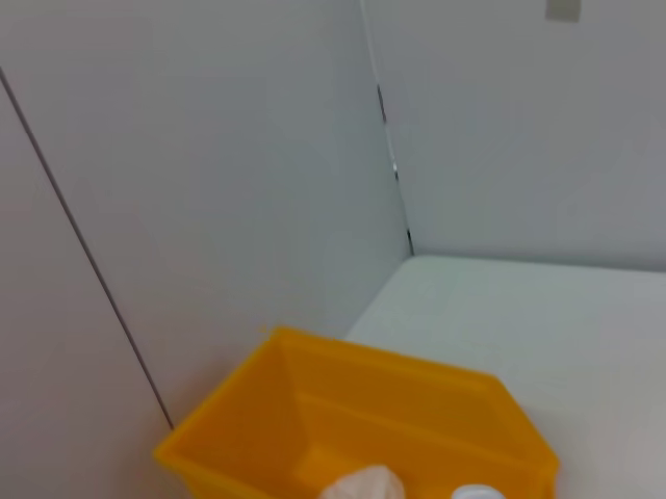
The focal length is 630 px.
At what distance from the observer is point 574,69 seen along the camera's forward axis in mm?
606

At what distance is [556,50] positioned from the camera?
0.605 metres

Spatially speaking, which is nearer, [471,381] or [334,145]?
[471,381]

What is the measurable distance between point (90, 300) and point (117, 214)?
60 millimetres

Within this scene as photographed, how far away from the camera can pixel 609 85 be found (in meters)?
0.598

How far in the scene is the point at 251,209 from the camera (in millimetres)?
545

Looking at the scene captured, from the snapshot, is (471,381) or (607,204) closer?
(471,381)

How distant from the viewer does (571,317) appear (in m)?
0.618

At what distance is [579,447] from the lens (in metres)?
0.486

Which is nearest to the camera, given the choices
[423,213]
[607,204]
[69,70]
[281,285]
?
[69,70]

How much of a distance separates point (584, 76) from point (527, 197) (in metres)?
0.141

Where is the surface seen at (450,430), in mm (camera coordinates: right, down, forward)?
(86, 123, 438)

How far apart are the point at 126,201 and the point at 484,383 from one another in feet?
0.874

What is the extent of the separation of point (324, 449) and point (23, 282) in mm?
278

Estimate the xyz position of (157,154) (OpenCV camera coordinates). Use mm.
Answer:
(-120, -70, 456)

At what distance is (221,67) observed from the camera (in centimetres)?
50.5

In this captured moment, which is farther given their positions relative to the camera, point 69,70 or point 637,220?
point 637,220

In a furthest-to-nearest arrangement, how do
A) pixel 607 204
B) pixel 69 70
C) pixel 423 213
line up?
pixel 423 213, pixel 607 204, pixel 69 70

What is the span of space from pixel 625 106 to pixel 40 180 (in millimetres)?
511

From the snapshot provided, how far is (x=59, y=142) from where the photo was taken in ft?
1.288

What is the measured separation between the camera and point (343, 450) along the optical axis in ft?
1.701

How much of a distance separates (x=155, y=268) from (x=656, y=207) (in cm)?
48.6

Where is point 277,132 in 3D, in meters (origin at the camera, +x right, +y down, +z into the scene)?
(-0.043, -0.107, 0.567)
